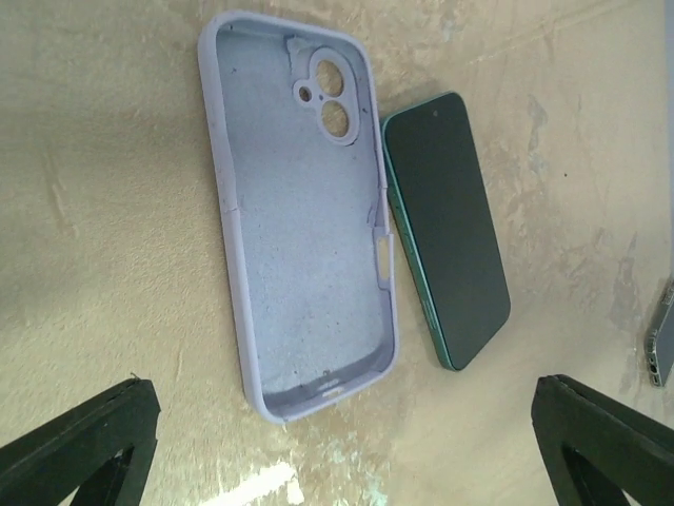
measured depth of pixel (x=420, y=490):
22.3cm
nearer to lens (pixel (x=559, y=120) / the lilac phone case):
The lilac phone case
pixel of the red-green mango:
No red-green mango in this image
